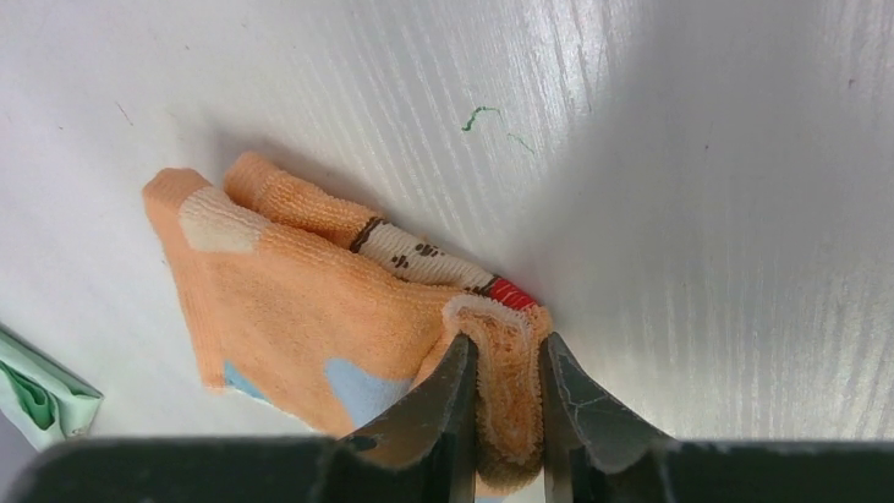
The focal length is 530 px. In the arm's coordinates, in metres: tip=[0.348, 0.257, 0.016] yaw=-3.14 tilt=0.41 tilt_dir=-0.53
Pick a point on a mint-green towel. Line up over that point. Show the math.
Mint-green towel: pixel (48, 403)
Spot straight below the gripper: (523, 316)
Offset right in the picture: about -0.342 m
Offset up in the picture: about -0.184 m
Picture right, in the arm's axes = (cos(yaw), sin(yaw)) = (cos(-3.14), sin(-3.14)) = (-1.000, -0.002)
Picture up, in the arm's axes = (-sin(yaw), cos(yaw)) = (0.002, -1.000)
Move = offset right * picture right + offset up * picture up = -0.342 * (-1.000, -0.002) + (-0.184) * (0.002, -1.000) = (0.342, 0.185) m
New position = tip + move = (0.348, 0.257) + (0.342, 0.185) = (0.690, 0.442) m
Length of the move = sqrt(0.342^2 + 0.185^2) = 0.389 m
Lined up before moving (within 0.02 m)? 0.389 >= 0.02, so no
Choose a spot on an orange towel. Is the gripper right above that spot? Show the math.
Orange towel: pixel (329, 304)
Spot straight below the gripper: (523, 316)
Offset right in the picture: about -0.051 m
Offset up in the picture: about 0.007 m
Picture right, in the arm's axes = (cos(yaw), sin(yaw)) = (cos(-3.14), sin(-3.14)) = (-1.000, -0.002)
Picture up, in the arm's axes = (-sin(yaw), cos(yaw)) = (0.002, -1.000)
Move = offset right * picture right + offset up * picture up = -0.051 * (-1.000, -0.002) + 0.007 * (0.002, -1.000) = (0.051, -0.007) m
New position = tip + move = (0.348, 0.257) + (0.051, -0.007) = (0.399, 0.250) m
Length of the move = sqrt(0.051^2 + (-0.007)^2) = 0.051 m
Lined up (within 0.02 m)? 0.051 >= 0.02, so no
